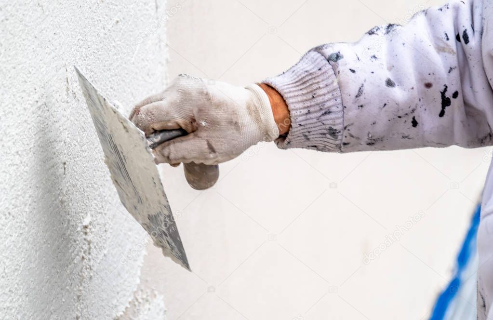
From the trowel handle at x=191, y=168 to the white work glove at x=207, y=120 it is 3 inches.
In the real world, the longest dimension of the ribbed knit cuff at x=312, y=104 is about 4 inches.
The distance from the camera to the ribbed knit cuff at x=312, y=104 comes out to 32 inches.
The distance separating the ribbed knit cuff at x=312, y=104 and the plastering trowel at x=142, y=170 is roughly 8 inches.
